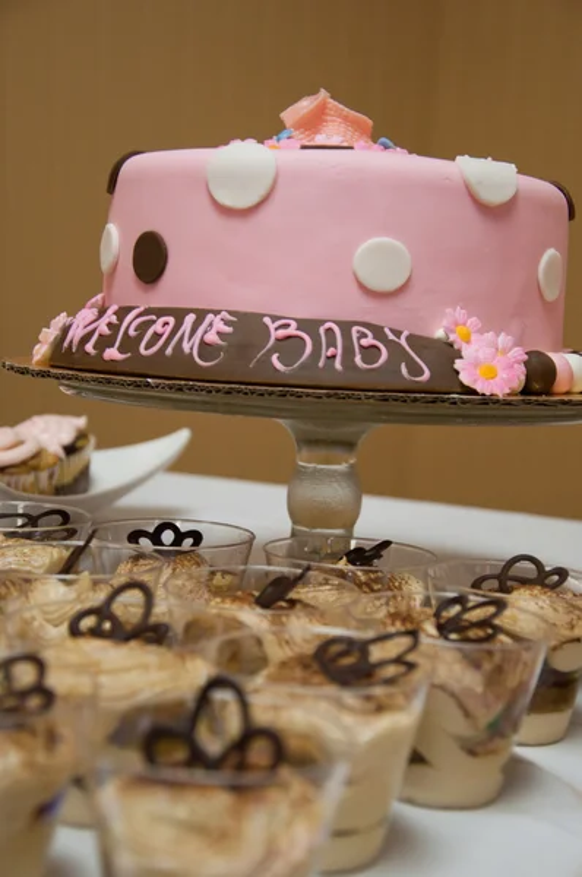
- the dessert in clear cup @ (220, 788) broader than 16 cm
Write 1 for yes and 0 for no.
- 0
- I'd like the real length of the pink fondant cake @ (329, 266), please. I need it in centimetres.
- 20.7 cm
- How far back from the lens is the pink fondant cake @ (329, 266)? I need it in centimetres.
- 75.7 cm
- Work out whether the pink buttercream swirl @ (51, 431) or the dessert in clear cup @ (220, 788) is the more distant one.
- the pink buttercream swirl
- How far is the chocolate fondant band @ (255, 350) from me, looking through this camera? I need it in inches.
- 28.4 in
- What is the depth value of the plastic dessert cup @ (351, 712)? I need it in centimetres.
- 52.5 cm
